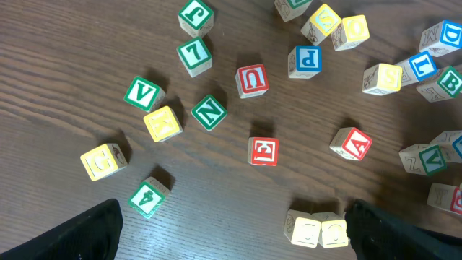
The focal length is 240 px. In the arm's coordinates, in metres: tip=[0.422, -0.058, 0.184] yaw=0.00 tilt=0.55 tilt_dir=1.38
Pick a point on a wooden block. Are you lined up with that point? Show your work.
Wooden block: at (195, 54)
Spot straight below the gripper: (214, 170)
Error right in the picture: about -0.024 m
Error up in the picture: about 0.130 m
Picture right, in the arm's axes = (cos(yaw), sin(yaw)) = (cos(0.00), sin(0.00)) = (1.000, 0.000)
Picture up, in the arm's axes = (-sin(yaw), cos(yaw)) = (0.000, 1.000)
Move = error right * picture right + error up * picture up = -0.024 * (1.000, 0.000) + 0.130 * (0.000, 1.000) = (-0.024, 0.130) m
Target = tip + move = (0.422, -0.058) + (-0.024, 0.130) = (0.398, 0.072) m
Distance to move = sqrt((-0.024)^2 + 0.130^2) = 0.132 m
Lined up (within 0.02 m)? 0.132 >= 0.02, so no
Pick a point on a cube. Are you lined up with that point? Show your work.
Cube: at (148, 197)
Spot straight below the gripper: (214, 170)
Error right in the picture: about -0.070 m
Error up in the picture: about -0.025 m
Picture right, in the arm's axes = (cos(yaw), sin(yaw)) = (cos(0.00), sin(0.00)) = (1.000, 0.000)
Picture up, in the arm's axes = (-sin(yaw), cos(yaw)) = (0.000, 1.000)
Move = error right * picture right + error up * picture up = -0.070 * (1.000, 0.000) + (-0.025) * (0.000, 1.000) = (-0.070, -0.025) m
Target = tip + move = (0.422, -0.058) + (-0.070, -0.025) = (0.352, -0.083) m
Distance to move = sqrt((-0.070)^2 + (-0.025)^2) = 0.074 m
Lined up (within 0.02 m)? 0.074 >= 0.02, so no
